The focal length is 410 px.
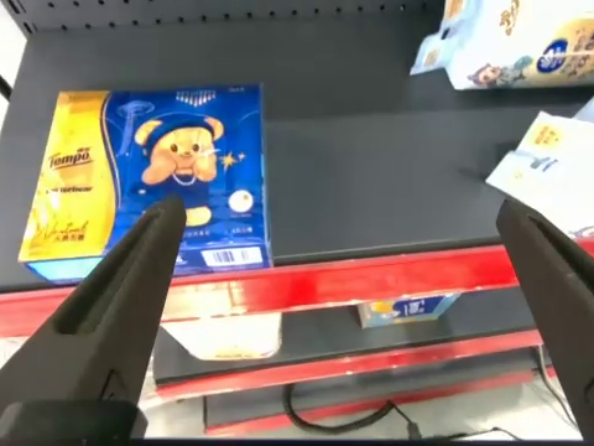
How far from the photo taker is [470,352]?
71.4 centimetres

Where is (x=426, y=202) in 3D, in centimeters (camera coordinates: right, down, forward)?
(11.0, -1.7, 34.4)

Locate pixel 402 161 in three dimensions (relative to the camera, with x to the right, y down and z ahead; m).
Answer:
(0.095, -0.055, 0.365)

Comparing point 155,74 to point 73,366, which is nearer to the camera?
point 73,366

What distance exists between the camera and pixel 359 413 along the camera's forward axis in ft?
3.329

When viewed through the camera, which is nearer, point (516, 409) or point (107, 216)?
point (107, 216)

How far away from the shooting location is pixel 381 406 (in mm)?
1012

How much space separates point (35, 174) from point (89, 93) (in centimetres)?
9.1

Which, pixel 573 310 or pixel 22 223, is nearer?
pixel 573 310

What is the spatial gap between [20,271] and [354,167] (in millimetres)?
281

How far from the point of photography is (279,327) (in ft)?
1.979

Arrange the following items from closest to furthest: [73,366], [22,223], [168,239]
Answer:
[73,366]
[168,239]
[22,223]

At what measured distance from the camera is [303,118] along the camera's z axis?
1.283ft

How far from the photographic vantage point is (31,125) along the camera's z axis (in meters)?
0.396

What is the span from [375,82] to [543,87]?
0.174 meters

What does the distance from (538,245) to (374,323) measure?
60.5 centimetres

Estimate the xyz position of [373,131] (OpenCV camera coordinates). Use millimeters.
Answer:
(72, -85, 382)

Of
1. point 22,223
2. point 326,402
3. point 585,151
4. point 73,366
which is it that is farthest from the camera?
point 326,402

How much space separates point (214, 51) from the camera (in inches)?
17.45

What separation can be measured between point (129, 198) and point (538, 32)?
0.360 meters

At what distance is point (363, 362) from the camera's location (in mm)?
694

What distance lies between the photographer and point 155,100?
33.3 cm
